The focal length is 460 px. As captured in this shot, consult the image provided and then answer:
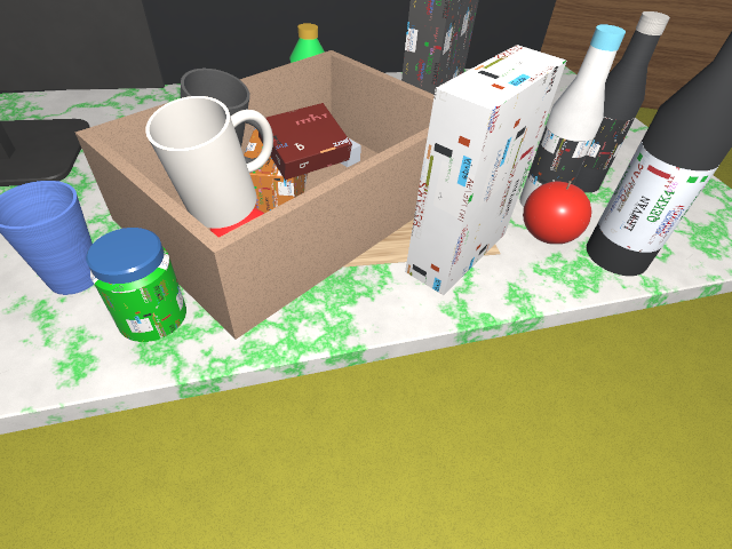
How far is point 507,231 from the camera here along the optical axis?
2.005 ft

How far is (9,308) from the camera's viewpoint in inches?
18.83

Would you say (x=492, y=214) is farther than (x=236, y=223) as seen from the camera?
Yes

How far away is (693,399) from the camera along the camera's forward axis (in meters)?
1.334

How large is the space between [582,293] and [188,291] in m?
0.448

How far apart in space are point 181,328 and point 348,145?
0.890ft

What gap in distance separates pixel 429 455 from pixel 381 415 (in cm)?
16.0

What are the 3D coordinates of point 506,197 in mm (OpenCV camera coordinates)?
(158, -87, 521)

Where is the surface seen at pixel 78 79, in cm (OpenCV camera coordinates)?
(-38.3, -25.9, 61.4)

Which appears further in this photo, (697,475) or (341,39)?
(697,475)

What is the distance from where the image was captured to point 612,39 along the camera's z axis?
19.22 inches

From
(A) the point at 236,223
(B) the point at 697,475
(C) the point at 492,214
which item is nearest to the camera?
(A) the point at 236,223

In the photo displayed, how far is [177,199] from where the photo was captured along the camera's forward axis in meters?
0.613

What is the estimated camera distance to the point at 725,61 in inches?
16.19

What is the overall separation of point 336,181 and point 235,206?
10.3cm

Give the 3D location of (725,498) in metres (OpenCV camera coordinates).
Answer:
(0.891, 0.554, 1.142)

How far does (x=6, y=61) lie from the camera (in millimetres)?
584

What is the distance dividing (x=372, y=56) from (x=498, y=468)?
1.033 metres

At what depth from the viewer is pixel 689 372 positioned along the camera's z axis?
1.400 meters

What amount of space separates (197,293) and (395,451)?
86.0cm

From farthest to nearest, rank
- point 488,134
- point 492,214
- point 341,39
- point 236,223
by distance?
point 341,39
point 492,214
point 236,223
point 488,134

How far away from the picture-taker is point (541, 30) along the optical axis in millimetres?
1085
